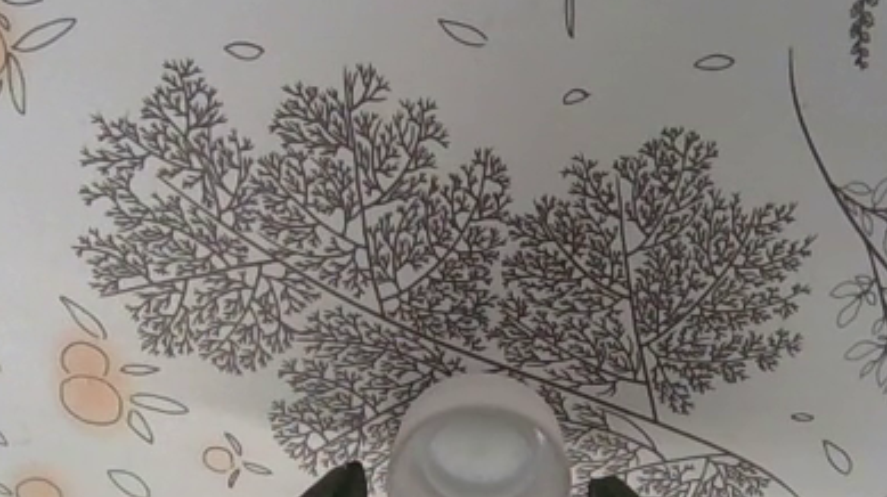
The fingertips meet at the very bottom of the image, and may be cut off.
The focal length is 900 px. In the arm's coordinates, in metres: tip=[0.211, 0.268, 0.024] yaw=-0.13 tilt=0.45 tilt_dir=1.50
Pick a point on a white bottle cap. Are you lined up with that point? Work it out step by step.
White bottle cap: pixel (477, 459)
Where the gripper would land: (475, 483)
Error right in the image ≈ 0.001 m
Error up in the image ≈ 0.003 m
Image right, in the arm's axes = (cos(yaw), sin(yaw)) = (cos(-0.13), sin(-0.13)) = (0.992, -0.130)
Image up, in the arm's axes = (-sin(yaw), cos(yaw)) = (0.130, 0.992)
Move = error right × image right + error up × image up = 0.001 × (0.992, -0.130) + 0.003 × (0.130, 0.992) = (0.001, 0.003) m
New position = tip + move = (0.211, 0.268) + (0.001, 0.003) = (0.212, 0.271) m
Distance to move = √(0.001² + 0.003²) = 0.003 m
Lined up (within 0.02 m)? 0.003 < 0.02, so yes
